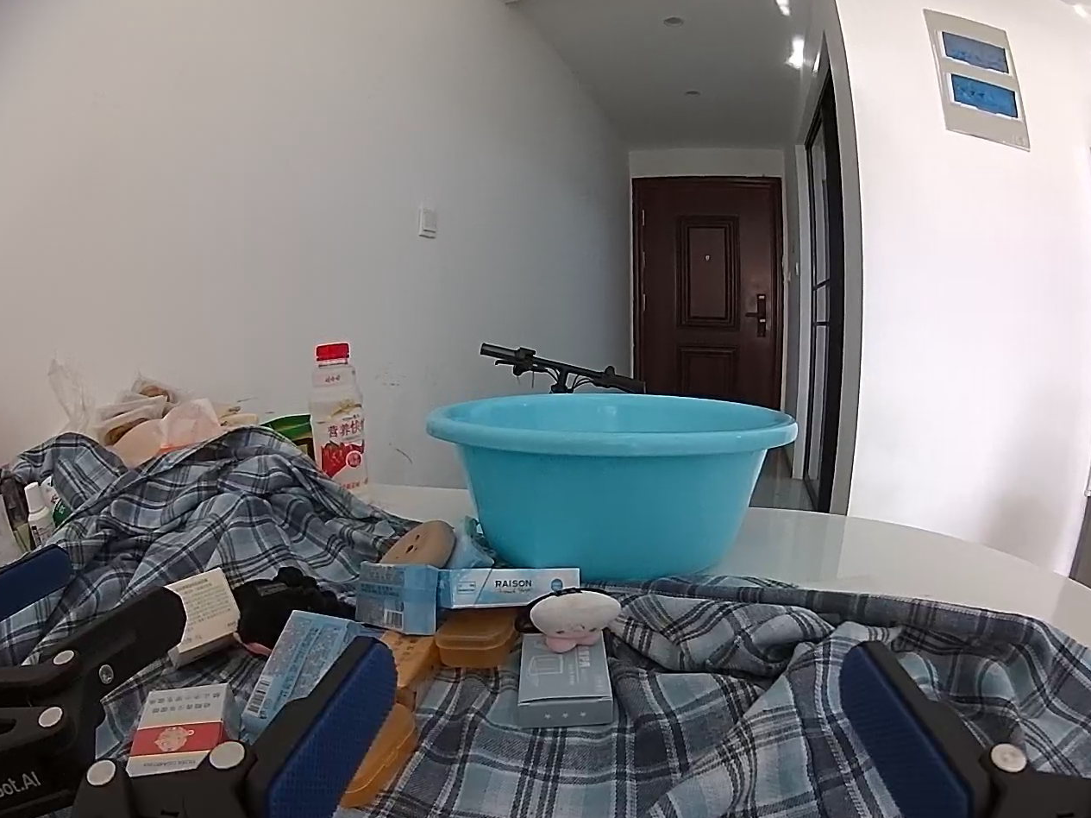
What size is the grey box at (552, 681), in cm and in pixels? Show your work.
True size ~ 4.6 cm
Opposite edges: (519, 681), (610, 681)
Size in pixels = 610 - 519 = 91 px
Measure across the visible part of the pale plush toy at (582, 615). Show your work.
True size ~ 4.6 cm
Opposite edges: (535, 630), (619, 604)
Size in pixels = sqrt((619 - 535)**2 + (630 - 604)**2) = 88 px
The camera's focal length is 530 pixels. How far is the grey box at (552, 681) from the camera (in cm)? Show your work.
Depth = focal length * true size / size in pixels = 530 * 4.6 / 91 = 26.8 cm
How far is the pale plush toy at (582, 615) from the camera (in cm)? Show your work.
Depth = focal length * true size / size in pixels = 530 * 4.6 / 88 = 27.7 cm
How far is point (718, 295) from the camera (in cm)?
400.3
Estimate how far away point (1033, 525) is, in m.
1.405
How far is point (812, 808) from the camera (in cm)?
18.3
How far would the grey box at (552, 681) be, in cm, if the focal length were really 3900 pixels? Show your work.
Depth = focal length * true size / size in pixels = 3900 * 4.6 / 91 = 197.1 cm
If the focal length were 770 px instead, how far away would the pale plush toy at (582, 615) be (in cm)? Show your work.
Depth = focal length * true size / size in pixels = 770 * 4.6 / 88 = 40.2 cm
